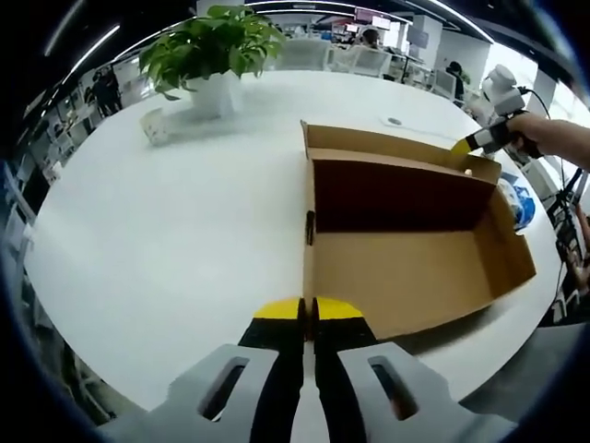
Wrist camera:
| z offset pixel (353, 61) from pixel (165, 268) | 151.6cm |
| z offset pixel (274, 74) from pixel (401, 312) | 57.7cm |
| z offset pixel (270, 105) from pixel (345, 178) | 28.4cm |
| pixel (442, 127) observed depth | 47.9cm |
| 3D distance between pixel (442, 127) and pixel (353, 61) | 194.2cm |
